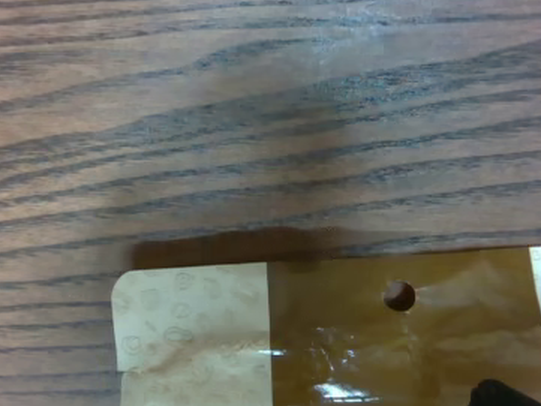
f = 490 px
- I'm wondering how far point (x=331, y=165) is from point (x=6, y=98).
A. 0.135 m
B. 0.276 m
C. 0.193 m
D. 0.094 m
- D
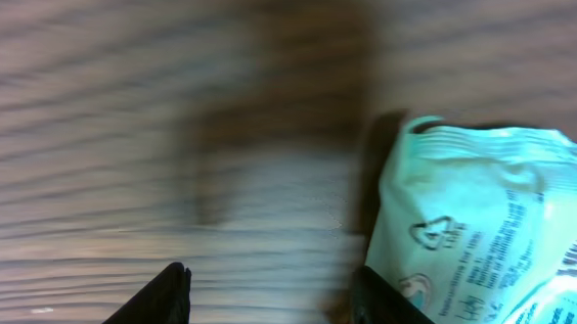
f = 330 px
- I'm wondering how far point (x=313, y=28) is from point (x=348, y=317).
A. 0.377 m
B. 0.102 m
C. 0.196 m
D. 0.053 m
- B
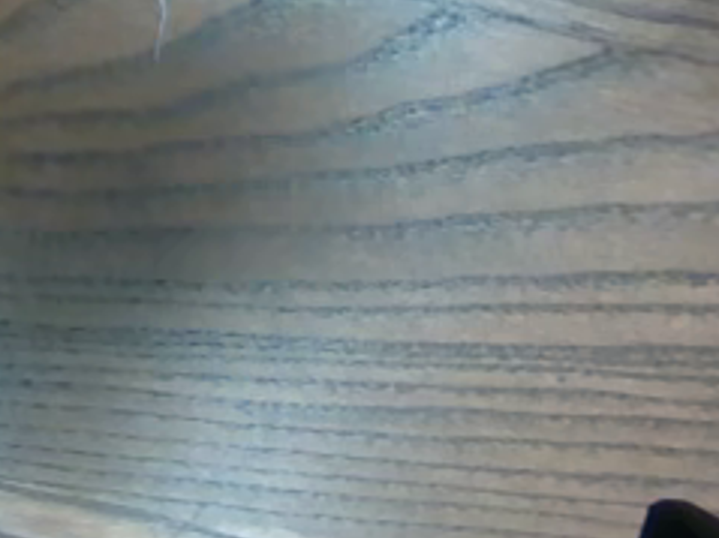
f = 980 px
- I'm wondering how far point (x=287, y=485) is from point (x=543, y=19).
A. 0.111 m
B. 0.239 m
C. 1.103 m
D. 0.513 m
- A
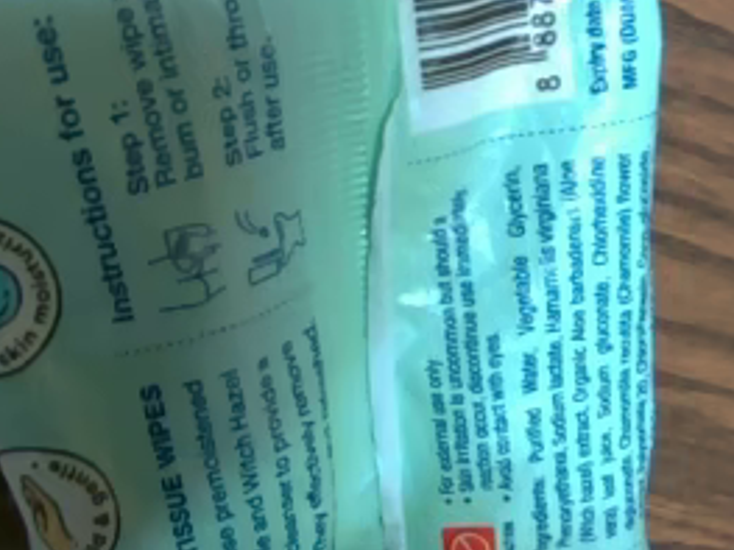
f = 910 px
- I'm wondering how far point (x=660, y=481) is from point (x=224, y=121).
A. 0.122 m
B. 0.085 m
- B
